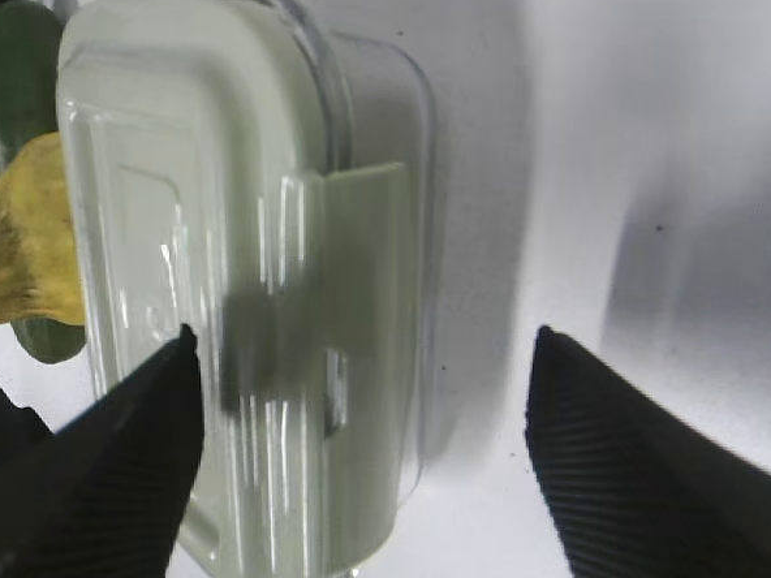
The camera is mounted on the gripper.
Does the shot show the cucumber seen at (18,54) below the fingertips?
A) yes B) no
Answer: B) no
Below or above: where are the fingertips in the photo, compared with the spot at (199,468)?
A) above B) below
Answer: A) above
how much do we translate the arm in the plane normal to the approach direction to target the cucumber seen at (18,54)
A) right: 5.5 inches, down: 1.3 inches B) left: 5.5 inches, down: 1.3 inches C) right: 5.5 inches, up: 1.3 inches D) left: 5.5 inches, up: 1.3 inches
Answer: D) left: 5.5 inches, up: 1.3 inches
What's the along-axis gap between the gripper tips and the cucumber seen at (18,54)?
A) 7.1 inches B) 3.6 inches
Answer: A) 7.1 inches
